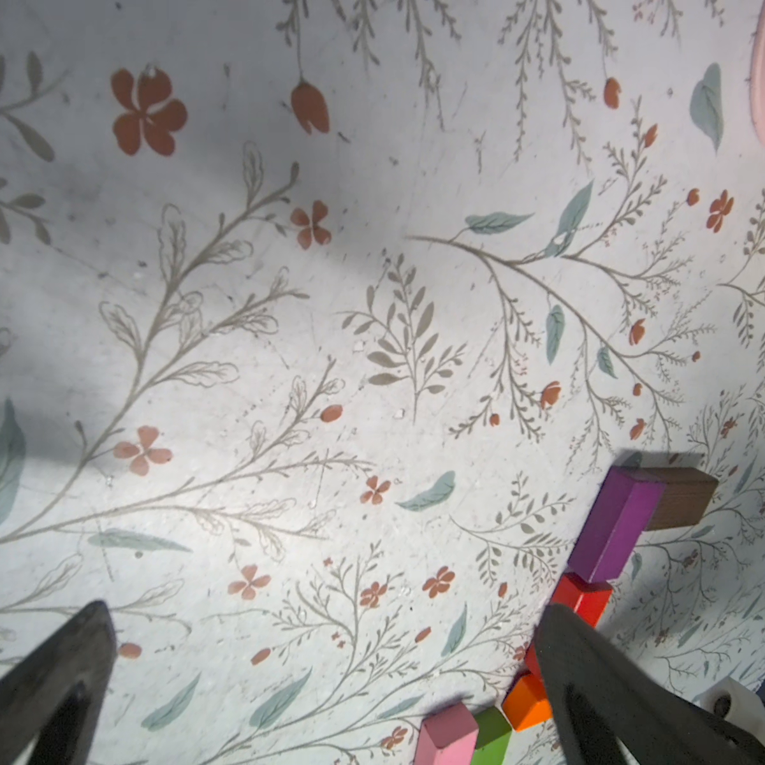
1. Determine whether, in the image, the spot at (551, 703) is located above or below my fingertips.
In the image, the spot at (551, 703) is below the fingertips.
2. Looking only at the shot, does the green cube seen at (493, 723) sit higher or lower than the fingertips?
The green cube seen at (493, 723) is lower in the shot.
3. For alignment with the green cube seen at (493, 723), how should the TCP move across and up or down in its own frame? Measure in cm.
To center the green cube seen at (493, 723) on the tool axis, the gripper moves 9.6 centimeters right and 19.1 centimeters down.
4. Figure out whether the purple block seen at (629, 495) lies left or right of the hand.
That's right.
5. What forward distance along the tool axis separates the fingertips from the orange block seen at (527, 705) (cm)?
8.1 centimeters or so.
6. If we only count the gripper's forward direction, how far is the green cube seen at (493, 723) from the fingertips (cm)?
Close to 7.6 centimeters.
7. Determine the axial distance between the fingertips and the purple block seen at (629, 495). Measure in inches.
Roughly 4.1 inches ahead of the tips.
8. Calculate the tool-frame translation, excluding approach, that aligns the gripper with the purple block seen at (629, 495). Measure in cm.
The gripper should go 15.1 centimeters right and 5.6 centimeters down.
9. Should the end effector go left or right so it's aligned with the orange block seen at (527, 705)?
Right, judging by the image.
